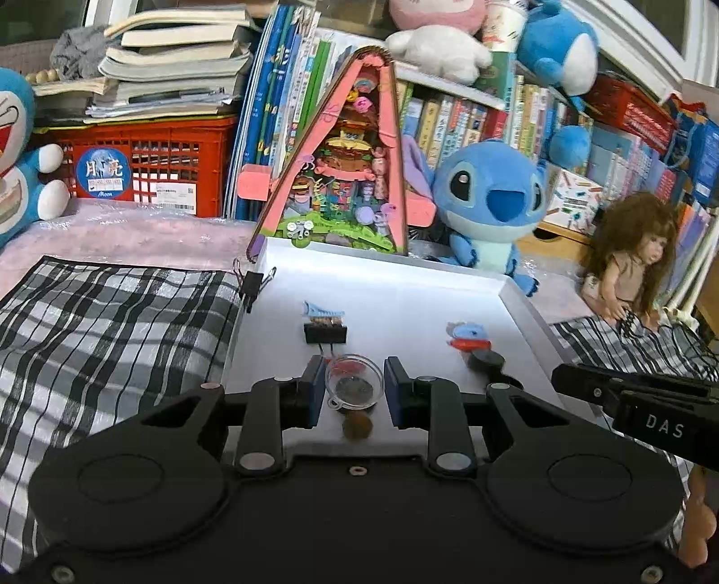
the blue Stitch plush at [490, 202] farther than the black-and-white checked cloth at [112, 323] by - 119 mm
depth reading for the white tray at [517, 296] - 374 mm
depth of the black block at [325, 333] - 269 mm
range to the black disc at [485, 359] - 281 mm
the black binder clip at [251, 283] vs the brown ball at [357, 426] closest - The brown ball
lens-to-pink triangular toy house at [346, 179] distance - 335 mm
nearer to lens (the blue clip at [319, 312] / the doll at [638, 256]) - The blue clip
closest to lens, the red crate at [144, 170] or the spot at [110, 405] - The spot at [110, 405]
